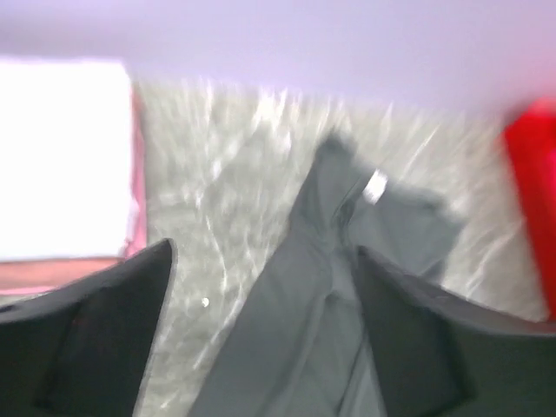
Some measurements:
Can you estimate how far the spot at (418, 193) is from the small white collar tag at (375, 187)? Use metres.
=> 0.08 m
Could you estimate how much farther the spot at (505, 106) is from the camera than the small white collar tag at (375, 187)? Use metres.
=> 0.11 m
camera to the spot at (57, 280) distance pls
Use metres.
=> 0.29 m
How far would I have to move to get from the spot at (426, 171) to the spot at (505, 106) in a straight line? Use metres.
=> 0.22 m
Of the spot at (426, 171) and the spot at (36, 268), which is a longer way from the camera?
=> the spot at (426, 171)
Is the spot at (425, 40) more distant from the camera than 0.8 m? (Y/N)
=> N
